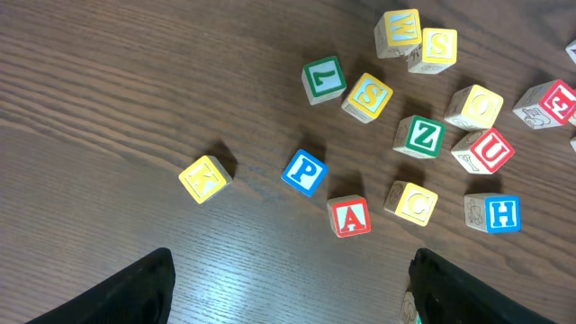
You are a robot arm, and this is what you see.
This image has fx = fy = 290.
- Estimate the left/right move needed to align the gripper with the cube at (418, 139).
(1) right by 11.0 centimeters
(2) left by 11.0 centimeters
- (1)
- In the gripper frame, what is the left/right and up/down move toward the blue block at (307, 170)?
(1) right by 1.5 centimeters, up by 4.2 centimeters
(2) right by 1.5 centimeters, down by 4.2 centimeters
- (2)
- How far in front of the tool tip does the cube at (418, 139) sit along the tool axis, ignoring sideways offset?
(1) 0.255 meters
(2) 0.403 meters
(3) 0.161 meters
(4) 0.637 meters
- (3)
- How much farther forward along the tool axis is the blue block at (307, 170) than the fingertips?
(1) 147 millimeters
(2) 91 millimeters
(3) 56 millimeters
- (1)
